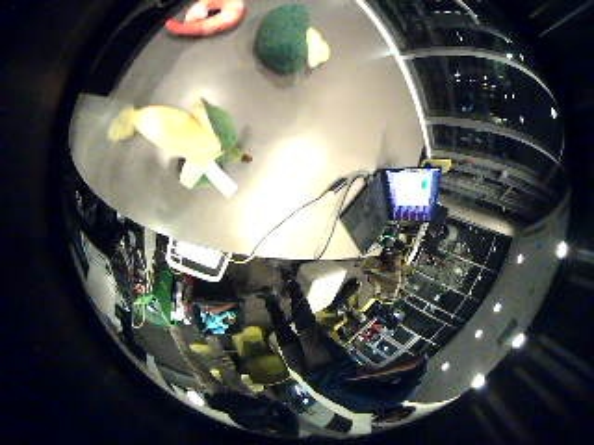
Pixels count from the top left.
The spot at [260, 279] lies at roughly 1.11 m from the camera.
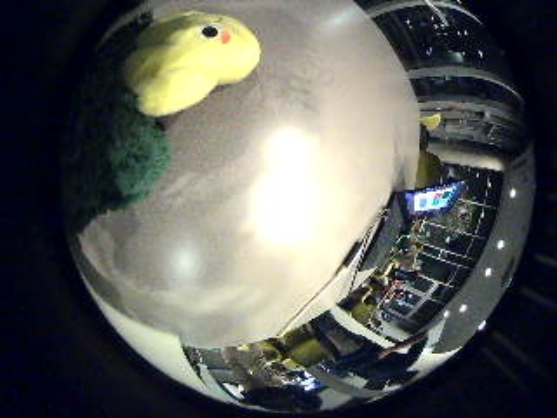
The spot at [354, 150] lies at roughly 0.19 m from the camera.
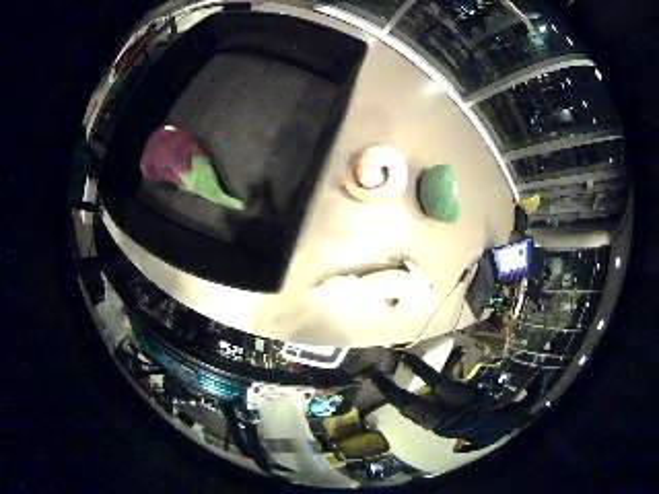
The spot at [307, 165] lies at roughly 0.27 m from the camera.
